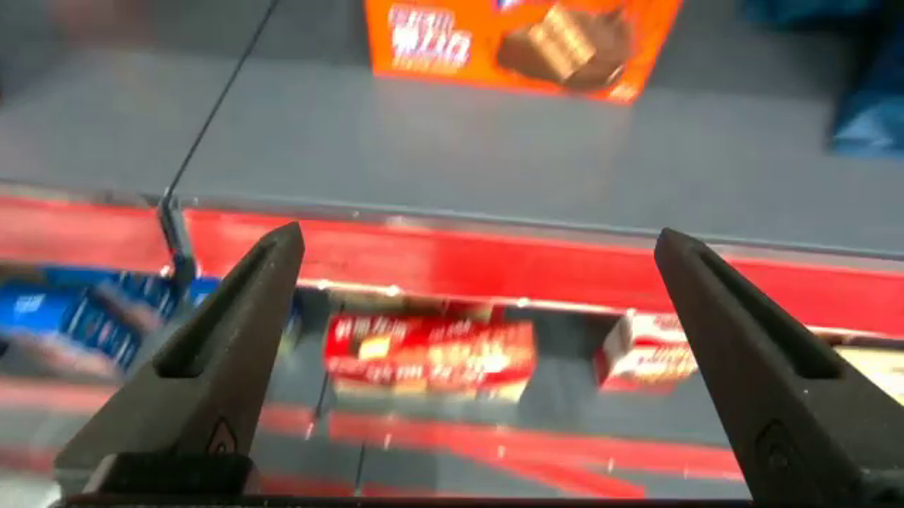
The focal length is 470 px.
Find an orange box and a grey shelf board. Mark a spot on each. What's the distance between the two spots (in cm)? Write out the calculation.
Orange box: at (567, 47), depth ≈ 27.0 cm
Grey shelf board: at (708, 162), depth ≈ 26.8 cm
Gap in the image plane ≈ 10.6 cm
Depth gap = 27.0 − 26.8 = 0.2 cm
Distance = √(gap in the image plane² + depth gap²) = √(10.6² + 0.2²) = 10.6 cm
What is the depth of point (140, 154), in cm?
26.3
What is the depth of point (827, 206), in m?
0.251
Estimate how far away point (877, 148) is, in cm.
27.4
